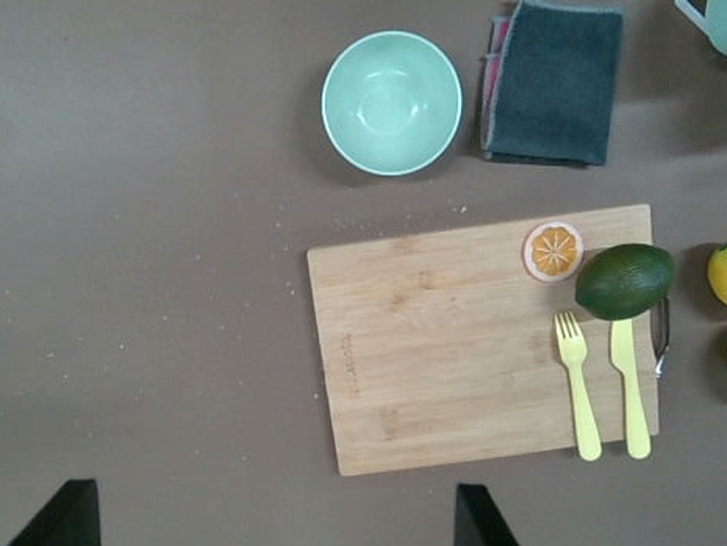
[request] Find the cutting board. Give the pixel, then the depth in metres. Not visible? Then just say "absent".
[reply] (483, 340), 0.60 metres
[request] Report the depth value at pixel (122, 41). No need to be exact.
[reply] Around 0.55 metres.
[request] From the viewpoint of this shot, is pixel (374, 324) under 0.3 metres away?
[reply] No.
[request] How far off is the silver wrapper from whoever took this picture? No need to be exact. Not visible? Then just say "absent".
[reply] absent
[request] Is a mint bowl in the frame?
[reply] Yes.
